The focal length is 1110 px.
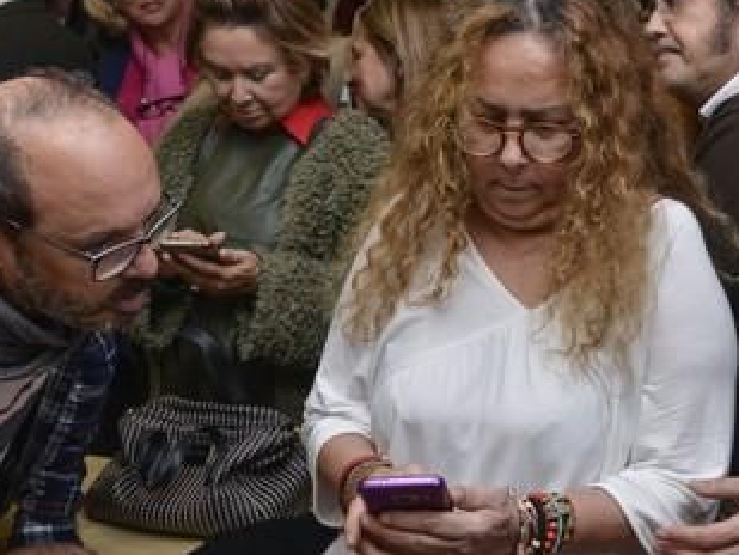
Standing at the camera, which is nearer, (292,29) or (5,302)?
(5,302)

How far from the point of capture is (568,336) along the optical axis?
1367 mm

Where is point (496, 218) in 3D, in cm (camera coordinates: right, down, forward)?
(17, -8, 150)

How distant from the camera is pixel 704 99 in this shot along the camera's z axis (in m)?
2.01

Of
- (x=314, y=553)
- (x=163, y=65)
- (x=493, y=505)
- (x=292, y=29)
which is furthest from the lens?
(x=163, y=65)

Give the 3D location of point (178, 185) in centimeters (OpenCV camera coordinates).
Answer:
(-41, -20, 245)

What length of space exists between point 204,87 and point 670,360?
1502 mm

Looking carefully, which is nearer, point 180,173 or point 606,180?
point 606,180

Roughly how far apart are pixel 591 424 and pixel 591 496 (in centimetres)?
10

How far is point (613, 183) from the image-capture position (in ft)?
4.67

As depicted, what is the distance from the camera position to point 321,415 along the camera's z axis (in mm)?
1549

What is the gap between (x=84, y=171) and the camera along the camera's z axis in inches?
55.5

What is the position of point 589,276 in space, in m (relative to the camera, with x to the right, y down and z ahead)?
(0.28, 0.00, 1.37)

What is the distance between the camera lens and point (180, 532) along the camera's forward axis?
1901 mm

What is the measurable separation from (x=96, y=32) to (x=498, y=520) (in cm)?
284

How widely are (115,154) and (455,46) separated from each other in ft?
1.53

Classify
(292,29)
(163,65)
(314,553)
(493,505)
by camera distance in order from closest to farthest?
(493,505) < (314,553) < (292,29) < (163,65)

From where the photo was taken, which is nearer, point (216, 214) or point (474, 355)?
point (474, 355)

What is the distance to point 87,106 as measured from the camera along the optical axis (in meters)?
1.47

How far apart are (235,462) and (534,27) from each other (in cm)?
90

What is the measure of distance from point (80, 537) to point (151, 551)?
0.42ft

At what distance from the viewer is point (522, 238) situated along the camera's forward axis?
4.89 feet

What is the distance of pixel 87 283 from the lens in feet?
4.75
